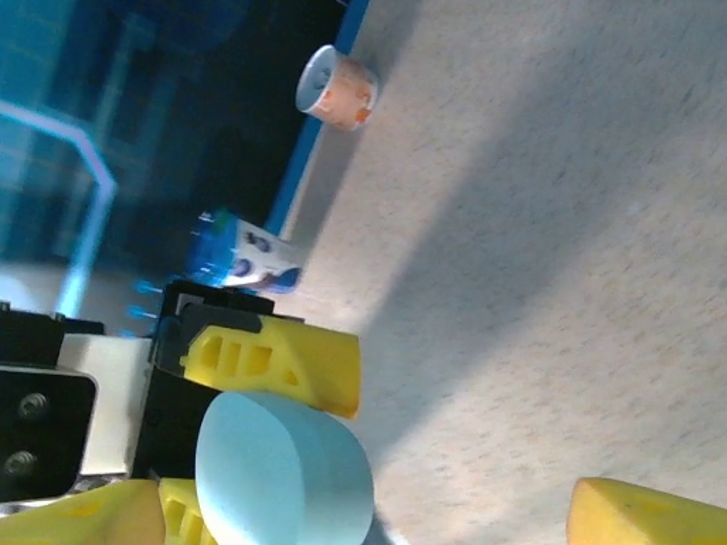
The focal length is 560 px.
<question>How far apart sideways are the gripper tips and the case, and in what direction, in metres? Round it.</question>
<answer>0.02 left</answer>
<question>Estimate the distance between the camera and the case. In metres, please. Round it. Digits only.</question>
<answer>0.13</answer>
